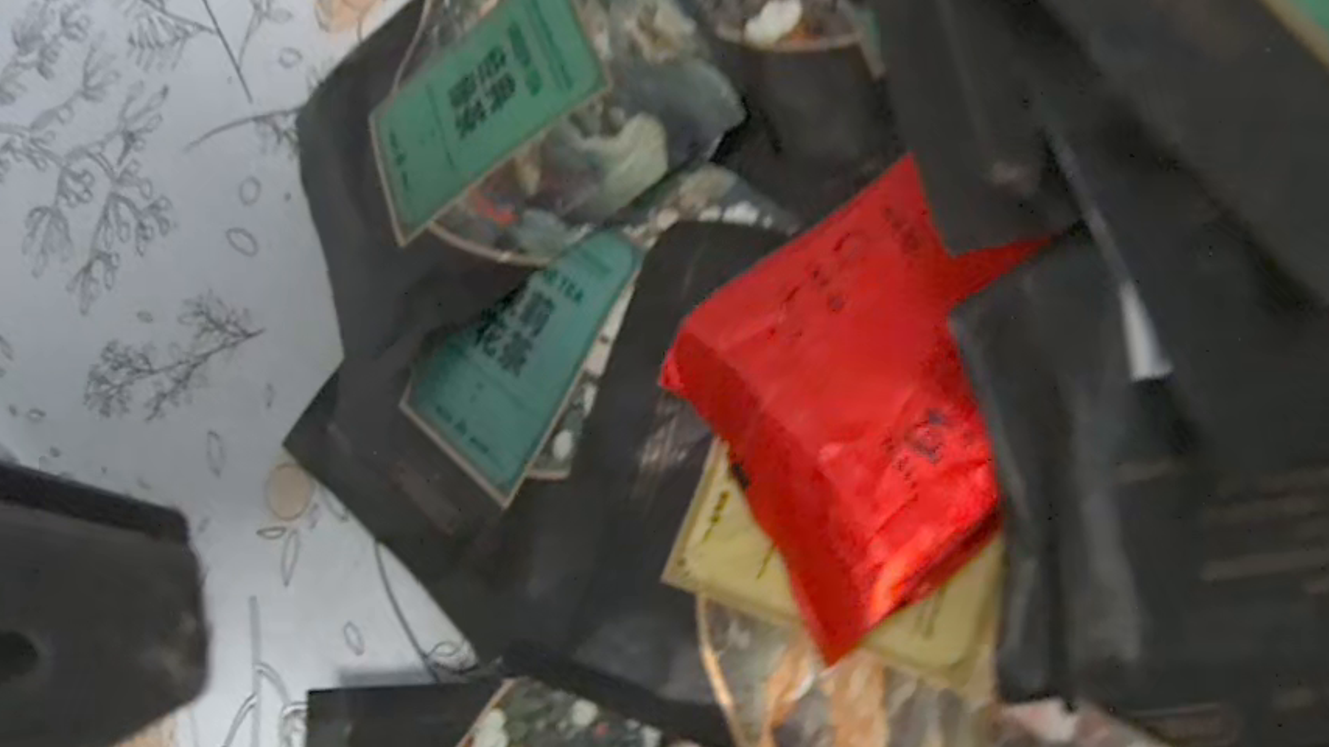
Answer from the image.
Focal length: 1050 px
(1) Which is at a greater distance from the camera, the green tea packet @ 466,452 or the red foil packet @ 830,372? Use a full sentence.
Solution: Of the green tea packet @ 466,452 and the red foil packet @ 830,372, the one farther from the camera is the green tea packet.
